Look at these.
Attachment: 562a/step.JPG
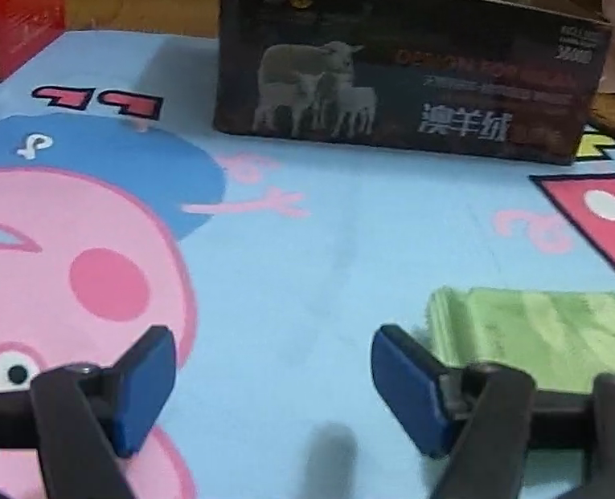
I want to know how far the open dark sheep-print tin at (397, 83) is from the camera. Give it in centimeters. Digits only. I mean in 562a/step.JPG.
27.7
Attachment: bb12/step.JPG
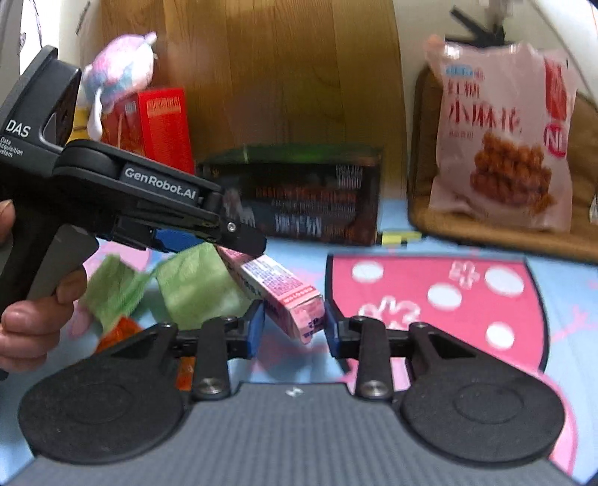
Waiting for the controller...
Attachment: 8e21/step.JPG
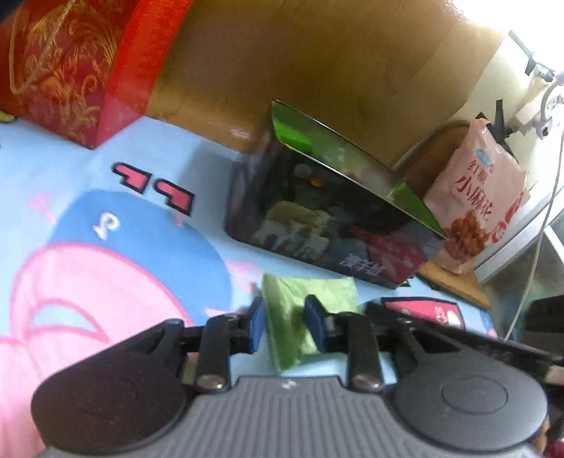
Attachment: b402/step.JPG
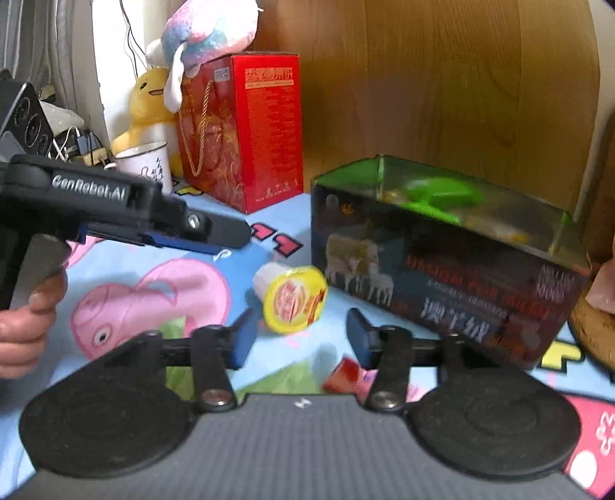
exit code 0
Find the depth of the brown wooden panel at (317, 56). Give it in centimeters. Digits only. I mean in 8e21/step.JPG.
24.1
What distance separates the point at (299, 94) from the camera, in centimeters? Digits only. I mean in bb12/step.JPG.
37.0
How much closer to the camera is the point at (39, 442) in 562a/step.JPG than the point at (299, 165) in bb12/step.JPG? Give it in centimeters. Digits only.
17.0
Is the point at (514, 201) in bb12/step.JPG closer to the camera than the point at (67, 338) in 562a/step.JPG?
No
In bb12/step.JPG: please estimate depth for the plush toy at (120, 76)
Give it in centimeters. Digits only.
34.1
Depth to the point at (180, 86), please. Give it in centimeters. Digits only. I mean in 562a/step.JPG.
32.4
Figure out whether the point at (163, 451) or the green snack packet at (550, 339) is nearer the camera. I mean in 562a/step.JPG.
point at (163, 451)
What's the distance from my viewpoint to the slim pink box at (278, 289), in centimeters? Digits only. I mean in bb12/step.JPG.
12.6
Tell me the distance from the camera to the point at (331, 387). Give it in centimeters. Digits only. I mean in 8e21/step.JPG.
5.9
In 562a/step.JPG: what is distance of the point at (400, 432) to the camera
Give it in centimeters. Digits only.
17.0
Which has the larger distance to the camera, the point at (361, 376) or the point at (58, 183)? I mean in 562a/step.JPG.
point at (58, 183)
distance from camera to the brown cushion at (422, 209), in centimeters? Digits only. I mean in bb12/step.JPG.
32.1
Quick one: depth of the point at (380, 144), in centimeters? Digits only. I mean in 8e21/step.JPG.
34.4
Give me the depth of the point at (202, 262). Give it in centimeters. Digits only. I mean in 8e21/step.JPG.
16.6
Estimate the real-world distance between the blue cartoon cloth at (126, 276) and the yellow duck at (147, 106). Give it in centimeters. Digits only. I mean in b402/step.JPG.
30.1
